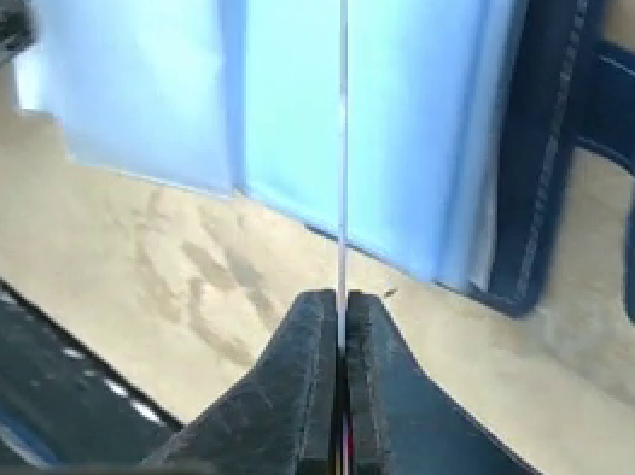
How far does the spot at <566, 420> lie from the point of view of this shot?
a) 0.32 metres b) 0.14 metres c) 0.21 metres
c)
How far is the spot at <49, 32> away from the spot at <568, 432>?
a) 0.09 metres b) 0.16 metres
b)
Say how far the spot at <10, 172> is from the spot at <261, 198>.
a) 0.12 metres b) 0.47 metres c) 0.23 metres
a)
